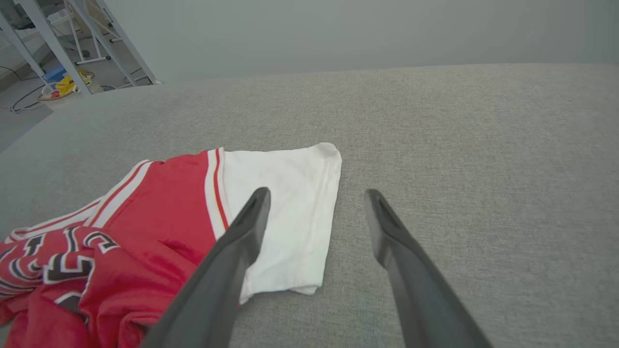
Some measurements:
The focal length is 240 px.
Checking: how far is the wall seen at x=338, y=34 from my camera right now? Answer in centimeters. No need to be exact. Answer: About 51 centimeters.
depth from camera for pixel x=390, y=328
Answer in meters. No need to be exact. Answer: 0.14 meters or so.
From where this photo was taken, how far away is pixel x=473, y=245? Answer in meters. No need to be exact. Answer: Estimated at 0.16 meters.
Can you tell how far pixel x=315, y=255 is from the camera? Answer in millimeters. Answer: Approximately 164 millimeters.
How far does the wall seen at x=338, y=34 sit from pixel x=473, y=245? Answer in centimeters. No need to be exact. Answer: 50 centimeters or so.
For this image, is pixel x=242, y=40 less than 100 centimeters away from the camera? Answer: yes
